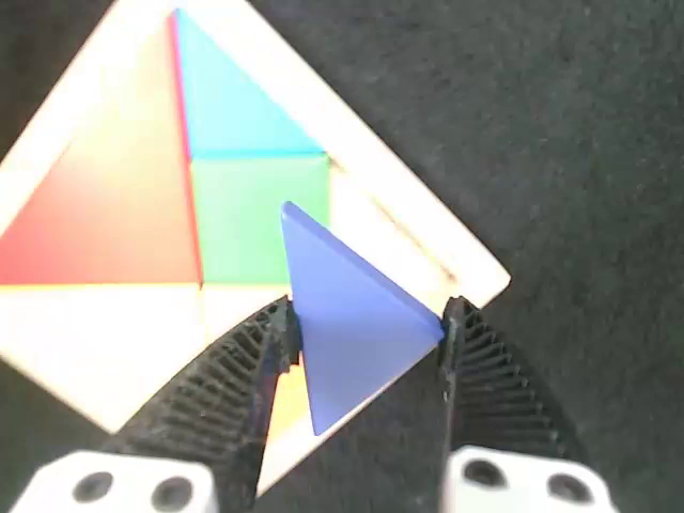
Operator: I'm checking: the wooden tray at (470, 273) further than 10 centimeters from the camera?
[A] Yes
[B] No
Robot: A
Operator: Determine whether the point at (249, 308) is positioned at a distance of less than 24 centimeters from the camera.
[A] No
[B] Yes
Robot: B
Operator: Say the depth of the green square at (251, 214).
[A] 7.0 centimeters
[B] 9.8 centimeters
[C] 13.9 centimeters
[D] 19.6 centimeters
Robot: C
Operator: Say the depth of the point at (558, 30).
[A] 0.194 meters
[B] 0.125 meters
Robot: B
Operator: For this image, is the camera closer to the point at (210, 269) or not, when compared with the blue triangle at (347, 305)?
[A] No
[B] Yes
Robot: A
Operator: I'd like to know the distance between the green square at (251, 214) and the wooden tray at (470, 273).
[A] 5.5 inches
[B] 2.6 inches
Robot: B
